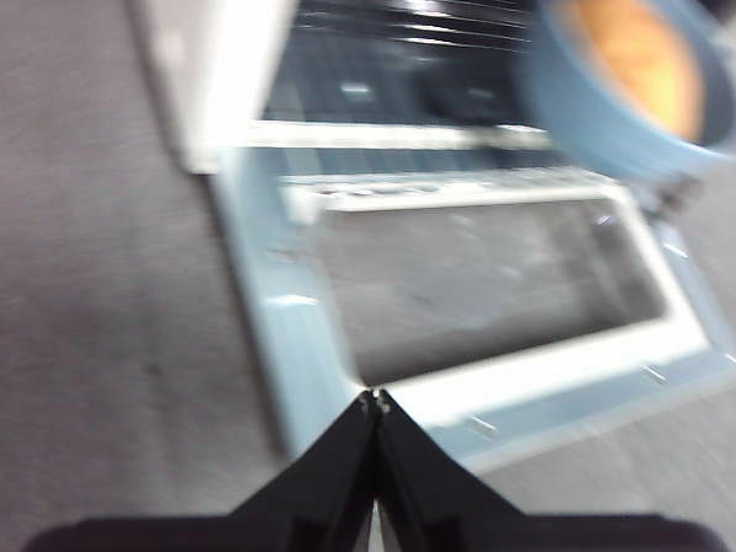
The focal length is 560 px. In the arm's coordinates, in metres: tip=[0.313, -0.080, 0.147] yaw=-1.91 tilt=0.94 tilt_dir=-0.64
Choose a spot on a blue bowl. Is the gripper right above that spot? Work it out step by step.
Blue bowl: pixel (592, 123)
Where the gripper would land: (252, 520)
Gap right in the image: about 0.132 m
Gap up in the image: about 0.180 m
Image right, in the arm's axes = (cos(yaw), sin(yaw)) = (cos(-1.91), sin(-1.91)) = (-0.333, -0.943)
Image up, in the arm's axes = (-sin(yaw), cos(yaw)) = (0.943, -0.333)
Move = gap right * image right + gap up * image up = 0.132 * (-0.333, -0.943) + 0.180 * (0.943, -0.333) = (0.126, -0.184) m
Target = tip + move = (0.313, -0.080) + (0.126, -0.184) = (0.439, -0.264) m
Length of the move = sqrt(0.126^2 + (-0.184)^2) = 0.223 m
Lined up (within 0.02 m)? 0.223 >= 0.02, so no
